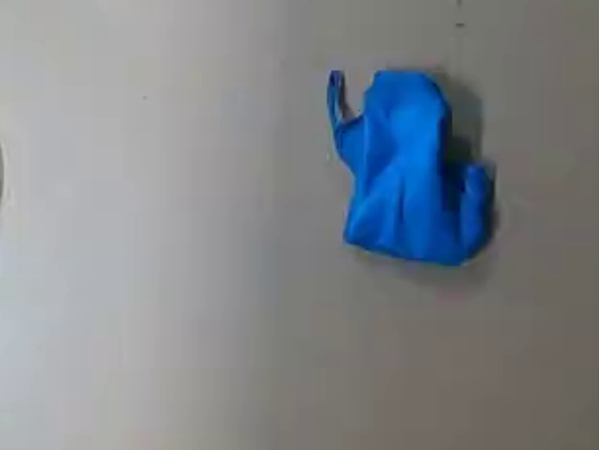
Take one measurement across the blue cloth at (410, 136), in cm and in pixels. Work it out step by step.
Physical size ~ 14.8 cm
Endpoints: (410, 71), (410, 259)
Size in pixels = 259 - 71 = 188 px
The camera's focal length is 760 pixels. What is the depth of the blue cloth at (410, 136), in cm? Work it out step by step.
Distance from the camera = focal length * physical size / size in pixels = 760 * 14.8 / 188 = 59.8 cm
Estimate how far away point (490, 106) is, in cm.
60.9
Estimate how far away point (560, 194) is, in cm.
61.4
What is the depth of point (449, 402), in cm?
64.6
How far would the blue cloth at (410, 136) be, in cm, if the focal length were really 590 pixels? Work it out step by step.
Distance from the camera = focal length * physical size / size in pixels = 590 * 14.8 / 188 = 46.4 cm
